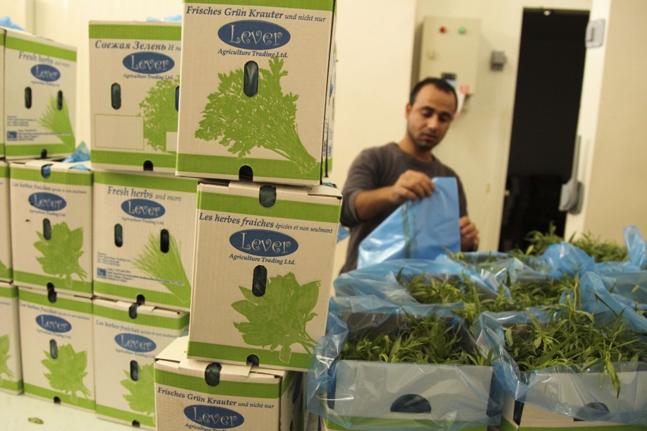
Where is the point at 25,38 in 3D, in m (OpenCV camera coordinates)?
(-0.86, -0.51, 1.40)

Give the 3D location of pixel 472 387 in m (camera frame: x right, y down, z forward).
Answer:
(0.26, 0.30, 0.86)

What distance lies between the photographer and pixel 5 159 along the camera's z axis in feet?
4.53

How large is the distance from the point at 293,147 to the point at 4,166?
3.04 feet

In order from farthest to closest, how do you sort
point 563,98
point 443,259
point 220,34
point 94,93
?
point 563,98, point 443,259, point 94,93, point 220,34

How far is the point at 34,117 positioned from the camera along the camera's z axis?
1480 mm

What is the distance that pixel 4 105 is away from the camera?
4.49 ft

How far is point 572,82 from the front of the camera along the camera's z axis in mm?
3348

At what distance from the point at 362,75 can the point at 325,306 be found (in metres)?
1.96

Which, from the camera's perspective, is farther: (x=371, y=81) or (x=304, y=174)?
(x=371, y=81)

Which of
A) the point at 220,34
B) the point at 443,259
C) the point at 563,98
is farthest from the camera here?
the point at 563,98

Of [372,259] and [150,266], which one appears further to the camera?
[372,259]

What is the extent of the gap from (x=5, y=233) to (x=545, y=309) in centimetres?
140

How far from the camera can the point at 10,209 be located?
1.36 meters

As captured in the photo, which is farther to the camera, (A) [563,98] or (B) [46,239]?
(A) [563,98]

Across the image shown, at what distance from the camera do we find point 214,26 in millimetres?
908

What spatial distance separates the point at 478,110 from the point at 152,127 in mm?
2344

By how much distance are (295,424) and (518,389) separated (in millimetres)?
467

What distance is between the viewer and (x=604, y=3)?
2.33 meters

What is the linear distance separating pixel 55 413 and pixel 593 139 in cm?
242

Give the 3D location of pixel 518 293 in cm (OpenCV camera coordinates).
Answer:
(51, 20, 130)

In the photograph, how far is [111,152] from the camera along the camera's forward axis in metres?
1.19

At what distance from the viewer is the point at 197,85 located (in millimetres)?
923
